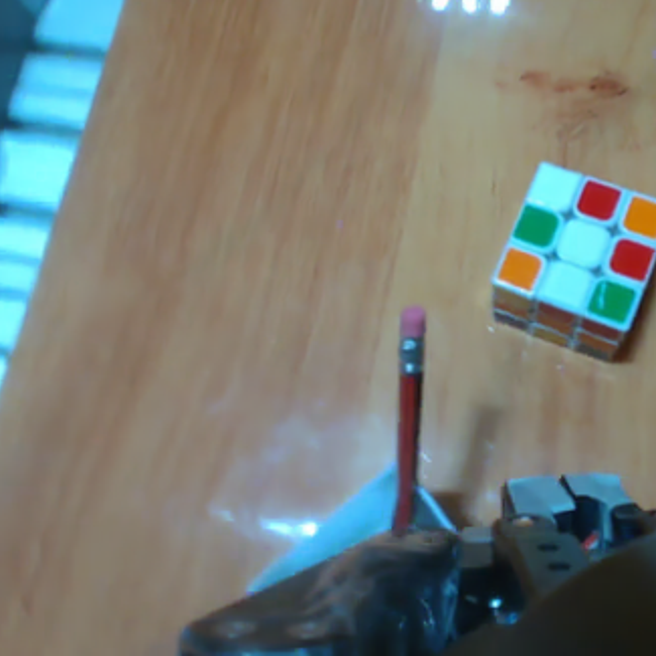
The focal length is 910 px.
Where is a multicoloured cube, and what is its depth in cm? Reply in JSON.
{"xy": [578, 261], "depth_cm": 35.1}
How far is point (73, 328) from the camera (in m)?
0.419
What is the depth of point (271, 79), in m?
0.449
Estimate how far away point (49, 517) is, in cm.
39.6
